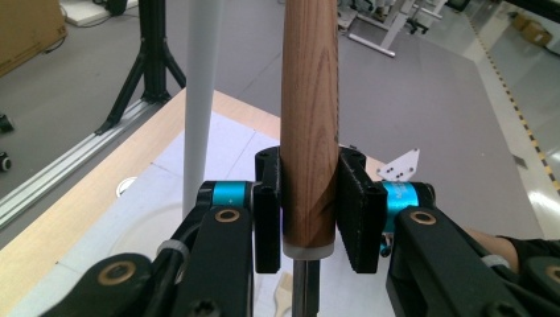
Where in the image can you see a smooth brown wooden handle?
(311, 124)

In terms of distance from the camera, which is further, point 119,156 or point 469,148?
point 469,148

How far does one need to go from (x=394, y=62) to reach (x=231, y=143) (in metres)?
2.721

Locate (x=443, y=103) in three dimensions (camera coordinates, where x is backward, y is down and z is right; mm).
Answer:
(-2527, -478, 1460)

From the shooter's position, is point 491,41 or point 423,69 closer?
point 423,69

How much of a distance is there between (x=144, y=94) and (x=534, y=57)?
5.950 meters

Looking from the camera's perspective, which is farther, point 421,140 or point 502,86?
point 502,86

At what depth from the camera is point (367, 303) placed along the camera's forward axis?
45.8 centimetres

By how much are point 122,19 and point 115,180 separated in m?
1.980

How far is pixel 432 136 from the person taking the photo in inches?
82.60

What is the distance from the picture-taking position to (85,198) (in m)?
0.463

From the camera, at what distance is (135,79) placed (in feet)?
4.247

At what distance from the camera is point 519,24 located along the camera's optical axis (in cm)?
529.8

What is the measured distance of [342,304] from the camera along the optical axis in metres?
0.445

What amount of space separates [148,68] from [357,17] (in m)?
2.919

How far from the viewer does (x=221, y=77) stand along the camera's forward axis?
186.2 cm

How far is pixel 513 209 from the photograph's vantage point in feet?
5.865

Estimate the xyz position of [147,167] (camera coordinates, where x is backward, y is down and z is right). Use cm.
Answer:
(-53.5, 1.8, -24.7)
